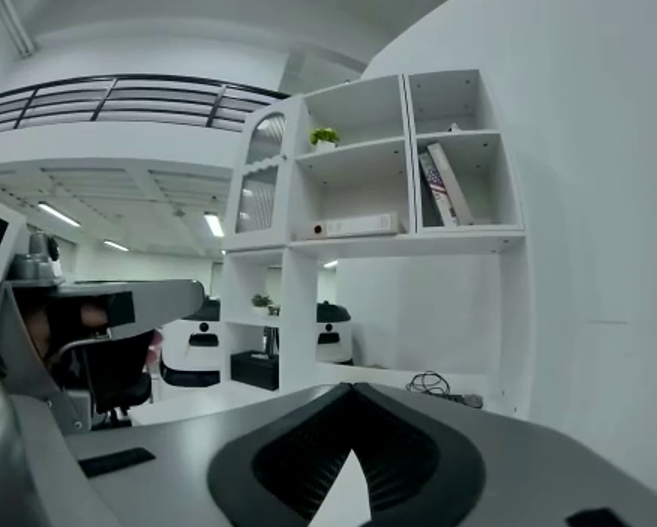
If I drew a straight line from the surface at (378,60) to the white shelf at (375,167), how long would it be?
Answer: roughly 212cm
